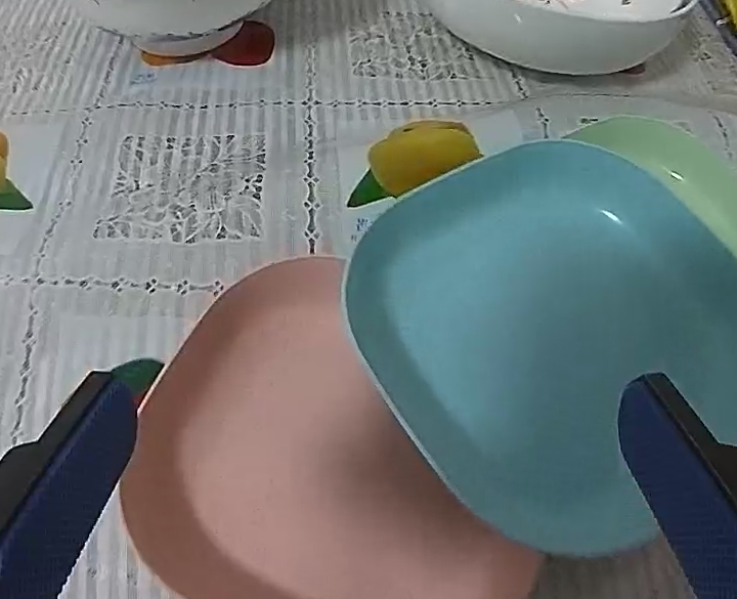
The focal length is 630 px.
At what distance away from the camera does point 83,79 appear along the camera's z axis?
13.00 inches

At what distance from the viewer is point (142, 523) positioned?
0.19 meters

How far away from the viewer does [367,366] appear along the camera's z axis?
0.19 m

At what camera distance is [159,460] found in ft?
0.69

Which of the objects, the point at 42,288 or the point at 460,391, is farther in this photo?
the point at 42,288

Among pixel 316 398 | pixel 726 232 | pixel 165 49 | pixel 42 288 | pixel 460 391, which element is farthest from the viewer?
pixel 165 49

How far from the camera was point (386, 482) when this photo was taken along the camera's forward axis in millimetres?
222

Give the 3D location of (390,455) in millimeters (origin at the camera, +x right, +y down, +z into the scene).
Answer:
(8, 57, 225)

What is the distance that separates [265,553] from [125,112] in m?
0.24

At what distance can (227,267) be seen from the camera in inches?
10.56

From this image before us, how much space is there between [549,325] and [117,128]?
240 millimetres

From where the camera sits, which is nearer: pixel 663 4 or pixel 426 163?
pixel 426 163

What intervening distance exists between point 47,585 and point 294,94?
0.30m

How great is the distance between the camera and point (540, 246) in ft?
0.77

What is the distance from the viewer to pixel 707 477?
0.08 m

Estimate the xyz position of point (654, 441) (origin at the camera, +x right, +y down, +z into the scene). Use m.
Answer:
(0.046, 0.025, 0.094)

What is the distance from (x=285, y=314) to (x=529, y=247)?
9.7 centimetres

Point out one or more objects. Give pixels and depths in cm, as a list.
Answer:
- pink plate (288, 478): 22.3 cm
